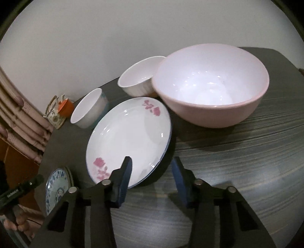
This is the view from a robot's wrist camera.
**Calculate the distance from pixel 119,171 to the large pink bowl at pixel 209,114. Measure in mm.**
85mm.

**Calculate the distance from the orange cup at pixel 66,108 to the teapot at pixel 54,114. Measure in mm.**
98mm.

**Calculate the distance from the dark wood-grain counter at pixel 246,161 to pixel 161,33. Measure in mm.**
364mm.

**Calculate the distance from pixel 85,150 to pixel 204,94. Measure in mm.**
277mm.

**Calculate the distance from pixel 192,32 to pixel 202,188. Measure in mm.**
372mm.

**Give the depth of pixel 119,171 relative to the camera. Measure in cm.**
8.9cm.

